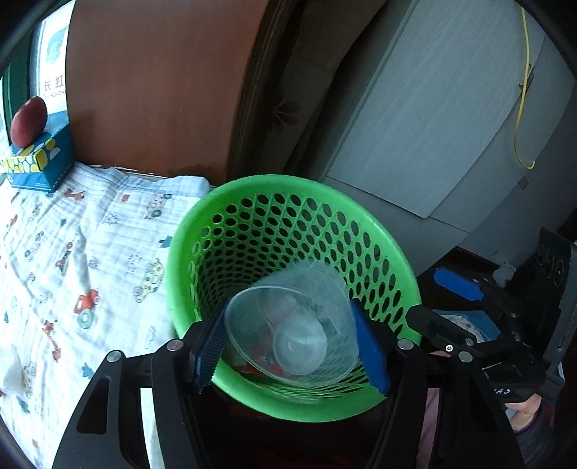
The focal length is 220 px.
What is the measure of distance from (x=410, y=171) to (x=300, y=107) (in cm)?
32.4

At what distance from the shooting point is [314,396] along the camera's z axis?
157 millimetres

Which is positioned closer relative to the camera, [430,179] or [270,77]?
[270,77]

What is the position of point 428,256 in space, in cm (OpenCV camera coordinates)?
(60.2, 4.8, 81.4)

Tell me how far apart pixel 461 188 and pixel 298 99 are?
1.747ft

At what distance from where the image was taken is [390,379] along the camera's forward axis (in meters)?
0.059

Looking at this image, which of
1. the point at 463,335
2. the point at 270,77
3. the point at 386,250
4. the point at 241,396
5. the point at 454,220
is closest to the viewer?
the point at 463,335

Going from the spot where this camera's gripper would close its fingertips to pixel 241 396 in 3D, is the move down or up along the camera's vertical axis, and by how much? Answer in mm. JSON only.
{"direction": "down", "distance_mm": 63}

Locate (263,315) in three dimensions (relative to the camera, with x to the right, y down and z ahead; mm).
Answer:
(-15, 43, 132)

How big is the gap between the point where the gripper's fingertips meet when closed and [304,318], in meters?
0.017

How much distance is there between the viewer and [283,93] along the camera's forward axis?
0.446 metres

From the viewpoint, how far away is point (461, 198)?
53.5cm

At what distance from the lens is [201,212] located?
0.202m

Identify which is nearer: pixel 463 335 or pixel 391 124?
pixel 463 335

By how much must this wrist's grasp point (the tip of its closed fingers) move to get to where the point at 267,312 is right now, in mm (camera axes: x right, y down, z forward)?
(-13, 7, 3)

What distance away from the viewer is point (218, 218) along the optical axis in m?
0.243

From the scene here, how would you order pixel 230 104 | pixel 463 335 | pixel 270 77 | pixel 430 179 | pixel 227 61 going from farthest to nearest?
1. pixel 430 179
2. pixel 270 77
3. pixel 230 104
4. pixel 227 61
5. pixel 463 335

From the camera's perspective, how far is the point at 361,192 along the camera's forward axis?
571 mm

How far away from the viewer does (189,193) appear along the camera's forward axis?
25.9 cm

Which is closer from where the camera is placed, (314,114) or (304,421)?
(304,421)

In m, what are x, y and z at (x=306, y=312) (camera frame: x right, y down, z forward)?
(0.012, 0.043, 0.138)

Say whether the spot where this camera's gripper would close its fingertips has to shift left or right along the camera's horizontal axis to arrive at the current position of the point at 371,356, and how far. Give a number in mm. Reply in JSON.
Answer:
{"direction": "right", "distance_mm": 34}

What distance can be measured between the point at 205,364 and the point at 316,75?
1.852ft

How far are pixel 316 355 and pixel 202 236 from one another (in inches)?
6.30

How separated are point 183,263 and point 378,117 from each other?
1.524ft

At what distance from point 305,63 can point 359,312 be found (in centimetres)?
52.9

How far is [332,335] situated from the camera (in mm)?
132
